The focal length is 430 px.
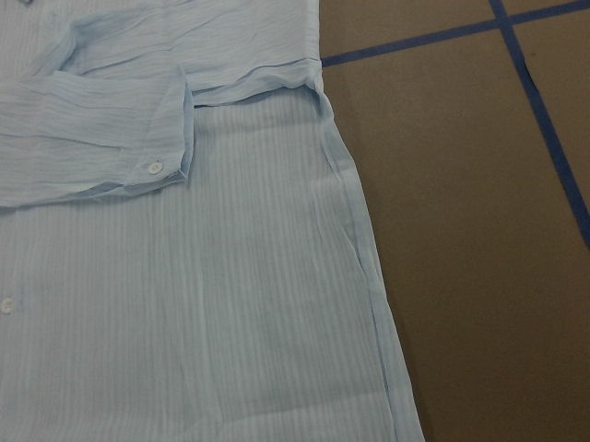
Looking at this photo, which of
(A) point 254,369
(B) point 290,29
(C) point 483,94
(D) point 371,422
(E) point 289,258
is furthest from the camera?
(B) point 290,29

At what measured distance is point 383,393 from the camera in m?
0.27

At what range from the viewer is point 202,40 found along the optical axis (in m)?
0.40

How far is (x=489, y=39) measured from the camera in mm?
351

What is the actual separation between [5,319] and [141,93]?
21.6 centimetres

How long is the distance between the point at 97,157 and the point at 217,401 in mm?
226

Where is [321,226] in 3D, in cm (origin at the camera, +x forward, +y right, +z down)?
(31.7, 1.9, 0.5)

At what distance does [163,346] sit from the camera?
1.001 feet

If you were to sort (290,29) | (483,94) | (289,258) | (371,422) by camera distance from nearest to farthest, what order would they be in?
(371,422)
(289,258)
(483,94)
(290,29)

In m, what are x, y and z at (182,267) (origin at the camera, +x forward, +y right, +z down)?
(0.322, -0.086, 0.036)

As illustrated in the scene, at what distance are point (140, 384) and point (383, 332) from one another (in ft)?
0.57

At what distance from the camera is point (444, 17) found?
0.37 meters

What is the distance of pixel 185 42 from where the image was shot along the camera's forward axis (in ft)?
1.31

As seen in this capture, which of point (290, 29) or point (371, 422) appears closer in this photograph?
point (371, 422)

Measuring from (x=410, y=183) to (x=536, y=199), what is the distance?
8.7cm

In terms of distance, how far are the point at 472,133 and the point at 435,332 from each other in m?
0.15

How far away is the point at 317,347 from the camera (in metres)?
0.29

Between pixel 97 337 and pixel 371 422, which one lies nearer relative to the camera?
pixel 371 422

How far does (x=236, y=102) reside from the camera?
36.5cm

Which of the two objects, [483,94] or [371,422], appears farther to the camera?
[483,94]

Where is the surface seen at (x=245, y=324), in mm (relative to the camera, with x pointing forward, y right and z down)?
(302, -36, 75)

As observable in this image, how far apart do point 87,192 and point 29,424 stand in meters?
0.18

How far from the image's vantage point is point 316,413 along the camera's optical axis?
275 mm
